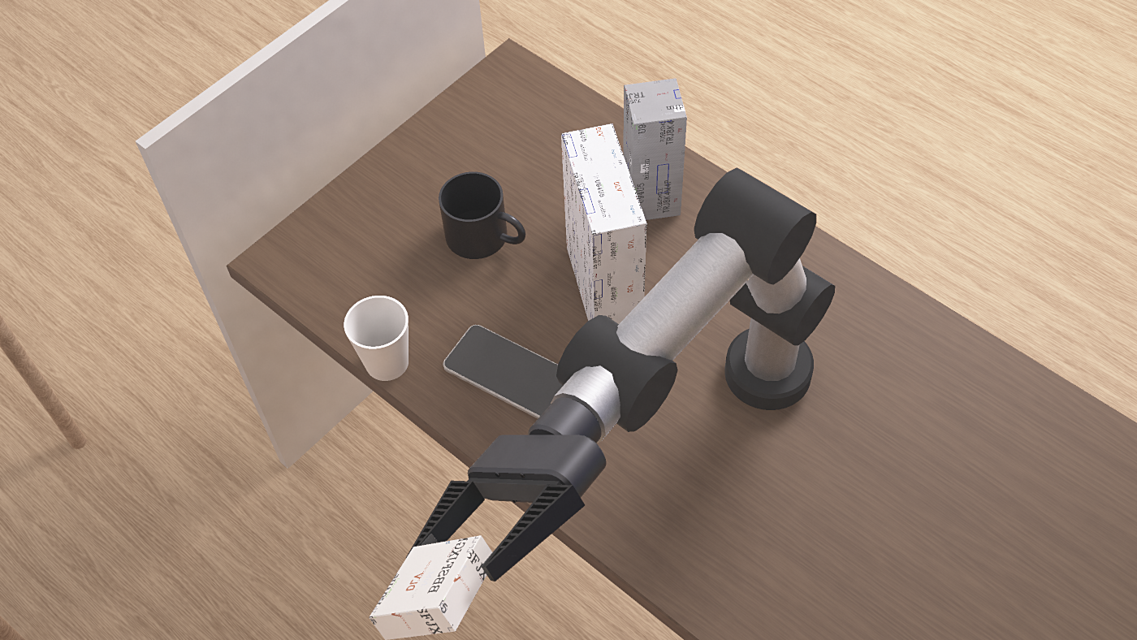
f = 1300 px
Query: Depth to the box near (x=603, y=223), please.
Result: 1.47 meters from the camera.
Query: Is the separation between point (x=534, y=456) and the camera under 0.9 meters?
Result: No.
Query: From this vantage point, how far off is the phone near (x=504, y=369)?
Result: The phone near (x=504, y=369) sits about 1.62 meters away.
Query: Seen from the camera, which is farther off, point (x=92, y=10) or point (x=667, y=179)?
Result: Point (x=92, y=10) is further away.
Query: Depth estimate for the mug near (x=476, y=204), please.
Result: The depth is 1.76 meters.
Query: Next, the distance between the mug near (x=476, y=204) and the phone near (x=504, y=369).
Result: About 0.26 meters, straight-line.
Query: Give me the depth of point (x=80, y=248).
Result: It's about 2.59 meters away.
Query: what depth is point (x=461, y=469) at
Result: Approximately 2.29 meters.
